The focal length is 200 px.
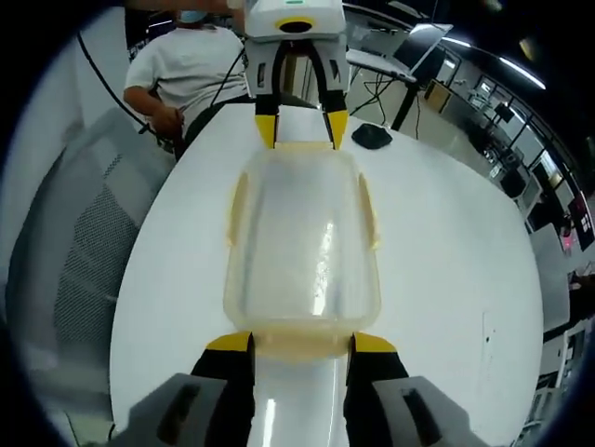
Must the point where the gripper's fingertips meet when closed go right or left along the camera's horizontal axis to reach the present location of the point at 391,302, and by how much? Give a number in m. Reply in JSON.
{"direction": "right", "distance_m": 0.104}

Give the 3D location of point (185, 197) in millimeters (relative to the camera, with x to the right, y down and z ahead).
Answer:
(-166, -59, 250)

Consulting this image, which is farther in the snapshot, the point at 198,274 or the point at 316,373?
the point at 198,274

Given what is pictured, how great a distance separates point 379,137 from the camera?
343mm

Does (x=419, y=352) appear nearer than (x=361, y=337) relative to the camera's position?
No

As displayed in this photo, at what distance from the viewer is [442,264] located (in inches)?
9.70

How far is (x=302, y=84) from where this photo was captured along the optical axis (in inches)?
50.99

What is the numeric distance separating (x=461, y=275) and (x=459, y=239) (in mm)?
73

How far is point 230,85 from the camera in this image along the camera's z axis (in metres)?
0.564

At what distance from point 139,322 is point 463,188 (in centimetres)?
68.1

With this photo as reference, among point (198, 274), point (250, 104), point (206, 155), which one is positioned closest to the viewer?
point (198, 274)

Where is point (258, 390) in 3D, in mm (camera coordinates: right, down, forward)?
(-41, 158, 155)

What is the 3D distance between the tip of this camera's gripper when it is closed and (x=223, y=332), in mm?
114

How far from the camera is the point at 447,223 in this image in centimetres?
28.8

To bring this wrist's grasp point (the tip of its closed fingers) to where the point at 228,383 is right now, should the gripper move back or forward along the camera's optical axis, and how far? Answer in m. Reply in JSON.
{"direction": "back", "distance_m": 0.073}

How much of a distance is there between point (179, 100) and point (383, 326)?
3.089 ft

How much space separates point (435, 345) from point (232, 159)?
1.369 feet

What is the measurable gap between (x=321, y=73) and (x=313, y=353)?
8.99 inches

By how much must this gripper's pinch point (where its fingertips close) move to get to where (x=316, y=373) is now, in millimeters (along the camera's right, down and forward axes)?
(8, 87, 42)

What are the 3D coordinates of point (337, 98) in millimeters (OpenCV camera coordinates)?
(37, -134, 152)

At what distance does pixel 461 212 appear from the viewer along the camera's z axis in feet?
1.020

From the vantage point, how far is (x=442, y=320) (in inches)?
8.08

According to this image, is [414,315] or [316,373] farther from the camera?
[414,315]

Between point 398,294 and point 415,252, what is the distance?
7.3cm

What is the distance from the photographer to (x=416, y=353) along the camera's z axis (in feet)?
0.603

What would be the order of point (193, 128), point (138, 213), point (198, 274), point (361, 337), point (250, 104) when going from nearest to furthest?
point (361, 337), point (198, 274), point (138, 213), point (250, 104), point (193, 128)

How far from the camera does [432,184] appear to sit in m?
0.332
